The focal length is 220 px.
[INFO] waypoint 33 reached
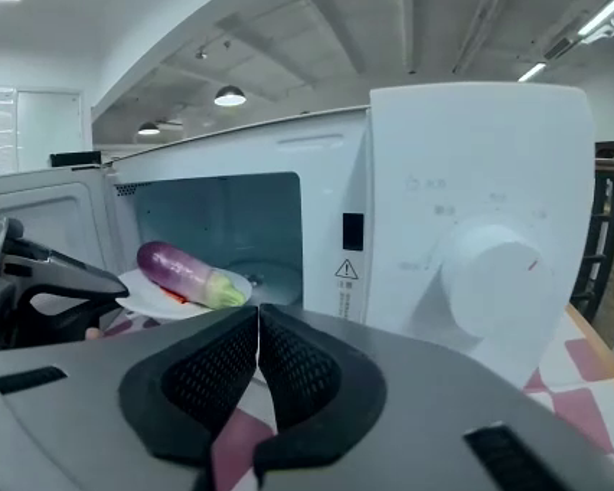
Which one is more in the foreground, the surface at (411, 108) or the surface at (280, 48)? It looks like the surface at (411, 108) is nearer.
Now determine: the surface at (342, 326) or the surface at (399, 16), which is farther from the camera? The surface at (399, 16).
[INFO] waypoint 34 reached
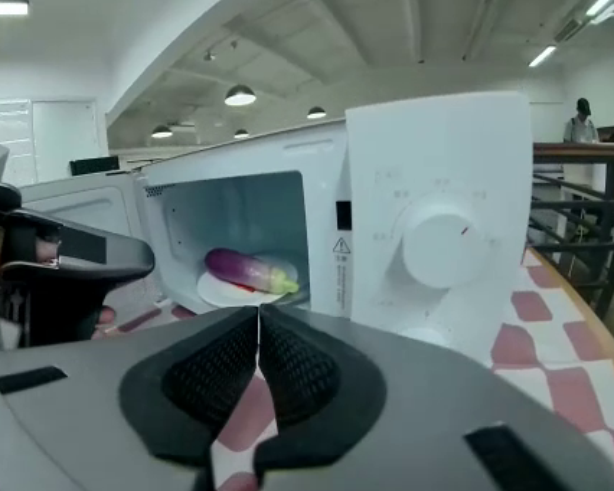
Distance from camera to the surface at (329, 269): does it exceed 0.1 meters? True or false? true
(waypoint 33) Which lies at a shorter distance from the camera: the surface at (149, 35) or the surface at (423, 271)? The surface at (423, 271) sits closer.
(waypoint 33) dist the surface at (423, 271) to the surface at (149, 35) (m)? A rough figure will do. Approximately 2.43 meters.
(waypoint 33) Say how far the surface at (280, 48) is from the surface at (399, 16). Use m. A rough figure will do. Roughly 2.31 meters in a straight line.
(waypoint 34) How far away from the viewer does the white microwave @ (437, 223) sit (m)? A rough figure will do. 0.10 meters or so.
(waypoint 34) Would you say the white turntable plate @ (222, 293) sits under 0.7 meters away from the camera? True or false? true
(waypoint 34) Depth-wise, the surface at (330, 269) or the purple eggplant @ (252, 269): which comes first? Closer: the surface at (330, 269)
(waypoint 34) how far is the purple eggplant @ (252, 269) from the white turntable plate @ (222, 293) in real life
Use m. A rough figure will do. Roughly 0.06 meters.
